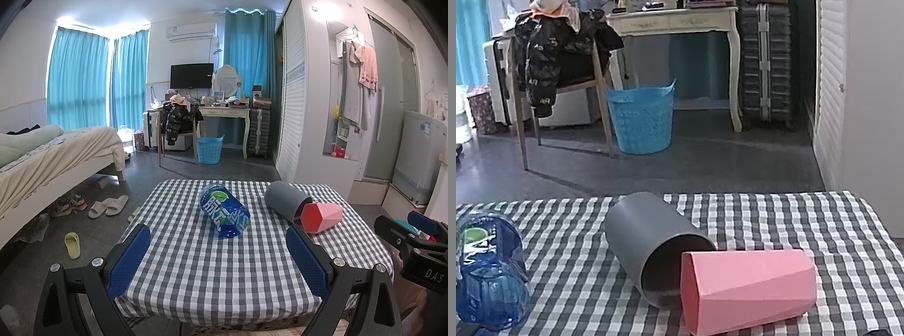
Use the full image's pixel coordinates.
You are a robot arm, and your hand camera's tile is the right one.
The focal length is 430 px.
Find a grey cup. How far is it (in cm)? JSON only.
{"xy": [654, 246], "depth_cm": 32.4}
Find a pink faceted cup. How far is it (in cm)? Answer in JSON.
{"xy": [747, 291], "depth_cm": 29.8}
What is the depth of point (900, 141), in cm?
115.1
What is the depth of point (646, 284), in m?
0.36
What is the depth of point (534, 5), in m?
1.67
